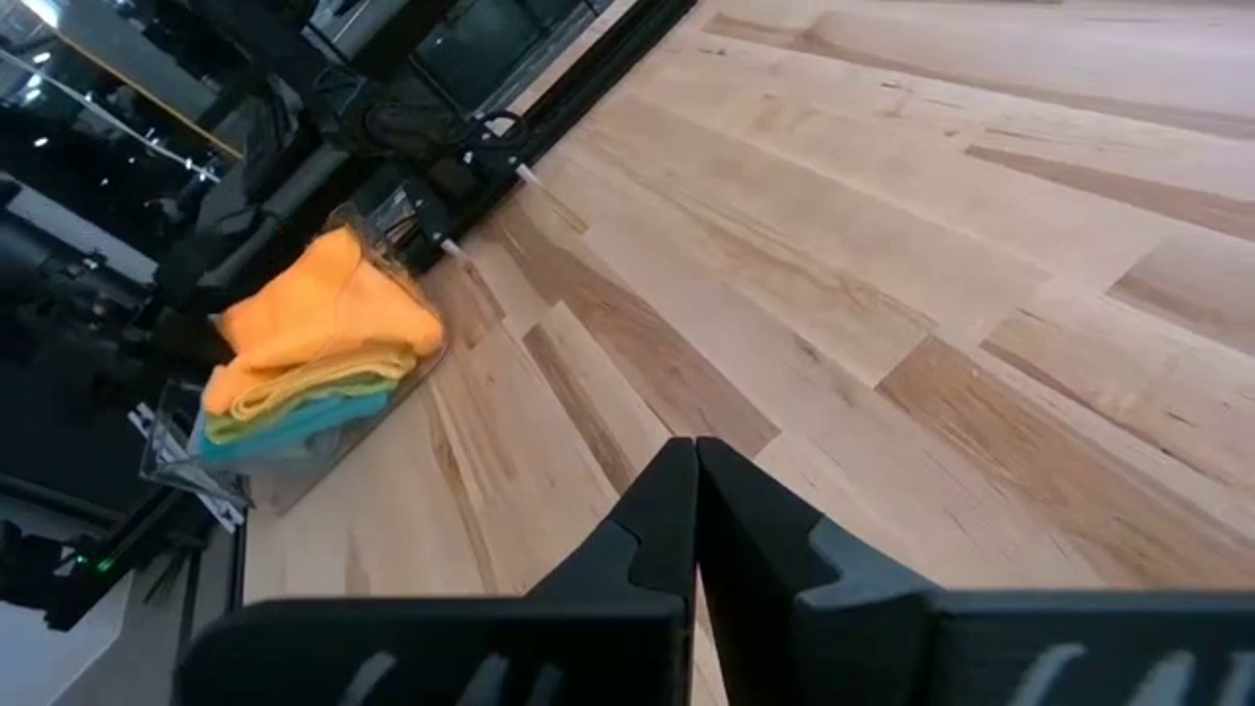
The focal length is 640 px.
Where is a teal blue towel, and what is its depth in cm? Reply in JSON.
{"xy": [324, 412], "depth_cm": 50.7}
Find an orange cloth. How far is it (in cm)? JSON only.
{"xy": [334, 306], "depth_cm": 51.5}
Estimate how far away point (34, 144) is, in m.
2.782
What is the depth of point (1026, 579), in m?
0.224
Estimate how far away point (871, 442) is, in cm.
28.4
